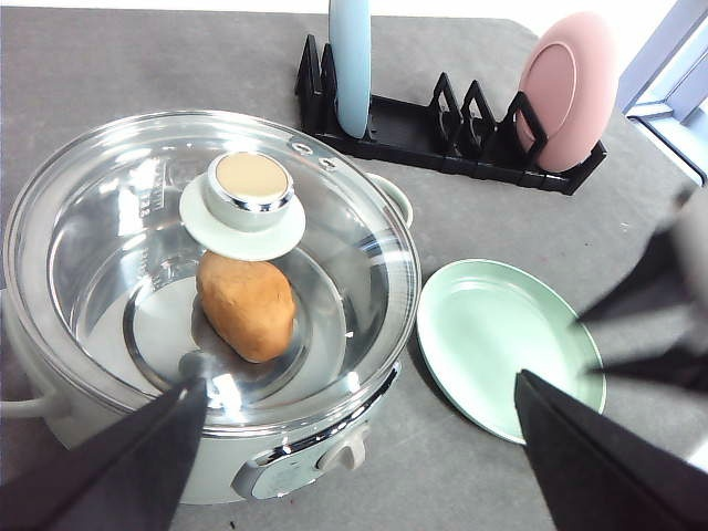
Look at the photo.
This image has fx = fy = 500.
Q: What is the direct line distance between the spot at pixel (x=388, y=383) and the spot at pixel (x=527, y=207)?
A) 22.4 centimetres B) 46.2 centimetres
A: B)
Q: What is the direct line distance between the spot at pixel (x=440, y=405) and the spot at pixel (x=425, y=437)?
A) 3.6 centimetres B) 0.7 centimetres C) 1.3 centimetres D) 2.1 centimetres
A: A)
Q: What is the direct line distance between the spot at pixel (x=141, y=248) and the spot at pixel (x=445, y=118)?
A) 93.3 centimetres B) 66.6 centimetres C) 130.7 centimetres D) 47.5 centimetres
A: D)
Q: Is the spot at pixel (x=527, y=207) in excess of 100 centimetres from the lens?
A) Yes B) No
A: B)
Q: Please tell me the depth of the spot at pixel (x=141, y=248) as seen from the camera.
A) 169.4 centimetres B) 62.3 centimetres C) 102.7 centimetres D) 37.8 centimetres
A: D)
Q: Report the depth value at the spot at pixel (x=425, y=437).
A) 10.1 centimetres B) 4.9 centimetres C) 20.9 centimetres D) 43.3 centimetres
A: D)
